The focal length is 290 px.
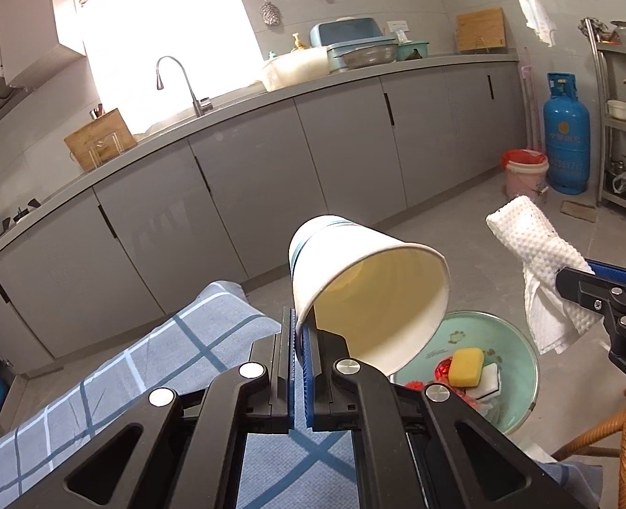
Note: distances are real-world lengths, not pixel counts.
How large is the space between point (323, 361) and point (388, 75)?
1.307 m

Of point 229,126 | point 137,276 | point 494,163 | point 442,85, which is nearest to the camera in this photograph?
point 229,126

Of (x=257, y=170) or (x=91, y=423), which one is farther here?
(x=257, y=170)

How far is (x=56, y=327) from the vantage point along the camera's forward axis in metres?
0.989

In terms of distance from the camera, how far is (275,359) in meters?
0.090

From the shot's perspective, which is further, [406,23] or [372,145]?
[406,23]

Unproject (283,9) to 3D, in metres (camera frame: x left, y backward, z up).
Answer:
(0.141, -1.225, 1.403)

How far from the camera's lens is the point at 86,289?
39.02 inches

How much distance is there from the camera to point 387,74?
105.6 cm

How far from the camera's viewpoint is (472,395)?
0.376 meters

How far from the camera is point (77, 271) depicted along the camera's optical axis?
0.945m

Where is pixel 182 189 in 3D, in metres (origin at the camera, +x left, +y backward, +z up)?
(0.487, -0.990, 0.239)

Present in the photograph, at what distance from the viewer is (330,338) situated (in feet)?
0.327

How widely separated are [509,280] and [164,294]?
1.398m

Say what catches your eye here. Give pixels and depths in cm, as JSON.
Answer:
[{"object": "blue-grey checked cloth", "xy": [132, 378], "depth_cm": 32.5}, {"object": "yellow sponge", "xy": [466, 367], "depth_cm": 39.6}, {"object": "light green trash bin", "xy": [522, 355], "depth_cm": 32.8}, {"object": "white paper cup", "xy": [367, 289], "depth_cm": 15.4}]

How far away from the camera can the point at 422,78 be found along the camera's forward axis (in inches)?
43.94

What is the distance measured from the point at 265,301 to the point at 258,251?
8.38 inches

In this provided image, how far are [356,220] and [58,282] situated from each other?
1.415 meters
